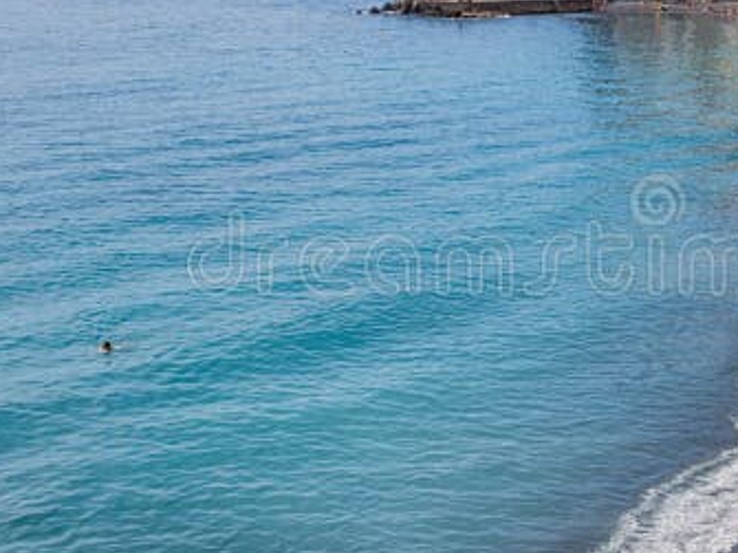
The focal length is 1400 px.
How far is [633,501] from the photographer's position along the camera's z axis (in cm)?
2376

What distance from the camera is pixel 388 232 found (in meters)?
43.9

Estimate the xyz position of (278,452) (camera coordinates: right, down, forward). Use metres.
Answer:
(-1.67, 3.30, 26.76)

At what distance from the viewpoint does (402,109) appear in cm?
7075

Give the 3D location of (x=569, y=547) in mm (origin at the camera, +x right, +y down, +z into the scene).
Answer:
(3200, 4322, 22256)

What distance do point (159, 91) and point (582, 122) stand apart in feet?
84.0

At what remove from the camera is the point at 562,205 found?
4791 cm

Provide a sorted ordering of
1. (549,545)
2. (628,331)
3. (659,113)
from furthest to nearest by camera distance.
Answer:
(659,113) > (628,331) > (549,545)

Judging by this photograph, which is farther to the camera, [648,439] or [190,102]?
[190,102]

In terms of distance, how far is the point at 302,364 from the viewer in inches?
1255

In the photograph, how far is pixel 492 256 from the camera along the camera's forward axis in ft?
134

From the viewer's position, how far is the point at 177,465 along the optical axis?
26222 millimetres

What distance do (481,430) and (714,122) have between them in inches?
1635

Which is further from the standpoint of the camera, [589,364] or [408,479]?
[589,364]

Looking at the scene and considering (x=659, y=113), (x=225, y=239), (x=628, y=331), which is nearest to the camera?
(x=628, y=331)

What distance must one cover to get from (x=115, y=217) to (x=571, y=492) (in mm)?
25631

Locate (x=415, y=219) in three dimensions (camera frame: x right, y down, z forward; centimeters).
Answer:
(153, -187, 4578)

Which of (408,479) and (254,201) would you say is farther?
(254,201)

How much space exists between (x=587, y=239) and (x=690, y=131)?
22168mm

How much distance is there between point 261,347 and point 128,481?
26.2 ft

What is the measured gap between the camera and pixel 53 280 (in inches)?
1520

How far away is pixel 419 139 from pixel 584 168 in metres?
9.60

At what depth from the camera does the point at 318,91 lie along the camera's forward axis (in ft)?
260
